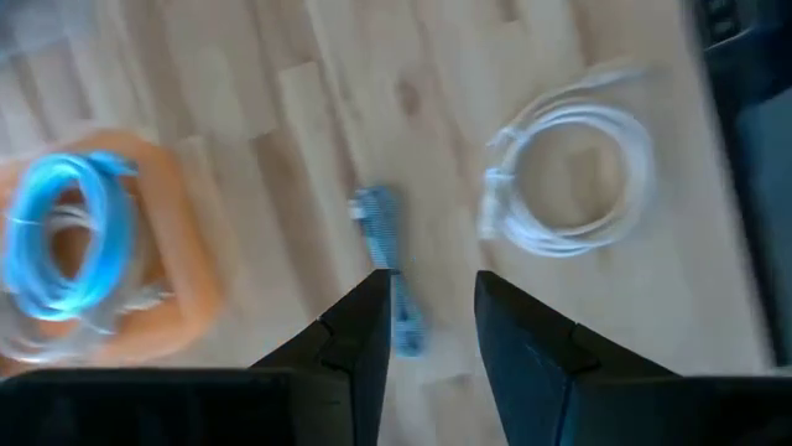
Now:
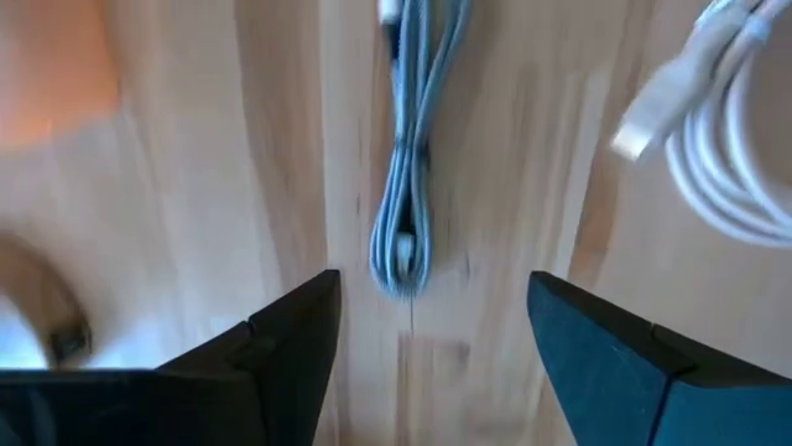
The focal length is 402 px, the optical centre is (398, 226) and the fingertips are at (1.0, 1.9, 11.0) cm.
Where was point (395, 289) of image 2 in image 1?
[410, 353]
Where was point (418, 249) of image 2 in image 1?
[415, 325]
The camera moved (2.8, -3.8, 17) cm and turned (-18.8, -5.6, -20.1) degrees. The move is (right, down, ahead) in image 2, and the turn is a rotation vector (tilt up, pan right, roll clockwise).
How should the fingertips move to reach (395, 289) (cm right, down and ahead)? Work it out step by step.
Match in image 1: (410, 353)
Lens distortion: small
Corrected for the turn = (410, 353) rotated by (18.8, 5.6, 20.1) degrees = (427, 223)
Shift in y = 223 − 289 = -66 px
Pixels from centre = 223 − 226 = -3 px
Depth = (focal length × move down − pixels from centre × move ahead) ÷ shift = (402 × (-3.8) − (-3) × 17) ÷ (-66) = (-1527.6 − (-51)) ÷ (-66) = -1476.6 ÷ (-66) = 22.4 cm
Right of the camera = (x − centre x) × depth ÷ focal length = (395 − 398) × 22.4 ÷ 402 = -0.2 cm
Down from the camera = (y − centre y) × depth ÷ focal length = (289 − 226) × 22.4 ÷ 402 = 3.5 cm
Offset = (right, down, depth) − fingertips = (-0.2, 3.5, 22.4) − (1.0, 1.9, 11.0) = (-1.2, 1.6, 11.4) cm
Between the fingers? no
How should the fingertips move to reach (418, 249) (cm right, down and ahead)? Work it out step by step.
Match in image 1: (415, 325)
Lens distortion: small
Corrected for the turn = (415, 325) rotated by (18.8, 5.6, 20.1) degrees = (442, 200)
Shift in y = 200 − 249 = -49 px
Pixels from centre = 200 − 226 = -26 px
Depth = (focal length × move down − pixels from centre × move ahead) ÷ shift = (402 × (-3.8) − (-26) × 17) ÷ (-49) = (-1527.6 − (-442)) ÷ (-49) = -1085.6 ÷ (-49) = 22.2 cm
Right of the camera = (x − centre x) × depth ÷ focal length = (418 − 398) × 22.2 ÷ 402 = 1.1 cm
Down from the camera = (y − centre y) × depth ÷ focal length = (249 − 226) × 22.2 ÷ 402 = 1.3 cm
Offset = (right, down, depth) − fingertips = (1.1, 1.3, 22.2) − (1.0, 1.9, 11.0) = (0.1, -0.6, 11.2) cm
Between the fingers? no
